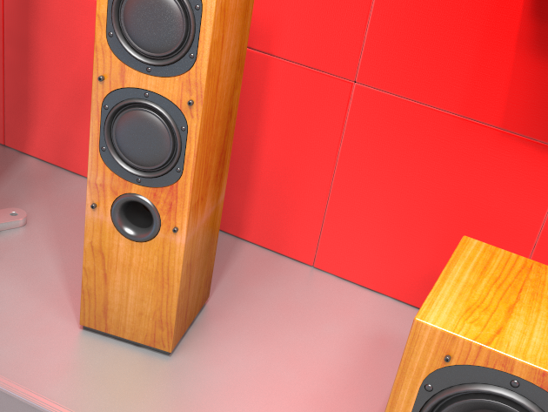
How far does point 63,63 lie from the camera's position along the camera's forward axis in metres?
2.11

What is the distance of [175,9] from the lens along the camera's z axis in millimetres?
1274

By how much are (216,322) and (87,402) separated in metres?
0.37

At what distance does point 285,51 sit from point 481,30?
0.45 metres

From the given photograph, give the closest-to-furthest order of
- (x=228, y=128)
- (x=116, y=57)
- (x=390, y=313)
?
(x=116, y=57)
(x=228, y=128)
(x=390, y=313)

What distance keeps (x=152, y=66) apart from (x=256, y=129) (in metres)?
0.62

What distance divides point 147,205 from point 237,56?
1.06 feet

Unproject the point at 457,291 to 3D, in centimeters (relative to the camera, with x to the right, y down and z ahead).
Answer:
(31, 15, 130)

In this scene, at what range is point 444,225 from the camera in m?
1.79

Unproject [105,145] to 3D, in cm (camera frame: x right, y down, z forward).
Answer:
(-30, -11, 142)

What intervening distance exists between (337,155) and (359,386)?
56 centimetres

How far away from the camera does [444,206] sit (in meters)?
1.77

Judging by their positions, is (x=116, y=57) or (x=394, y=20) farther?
(x=394, y=20)

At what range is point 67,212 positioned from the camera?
2.03m

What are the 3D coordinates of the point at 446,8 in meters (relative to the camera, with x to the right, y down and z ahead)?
(0.36, -0.41, 1.62)

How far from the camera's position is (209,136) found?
142 cm

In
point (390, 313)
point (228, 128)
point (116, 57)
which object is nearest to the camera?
point (116, 57)

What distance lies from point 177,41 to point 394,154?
67 cm

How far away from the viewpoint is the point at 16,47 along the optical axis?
2160mm

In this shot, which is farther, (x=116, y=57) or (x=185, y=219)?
(x=185, y=219)

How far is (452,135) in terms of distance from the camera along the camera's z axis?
5.61ft

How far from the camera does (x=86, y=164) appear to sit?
2.20 meters

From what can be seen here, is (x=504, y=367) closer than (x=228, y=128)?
Yes
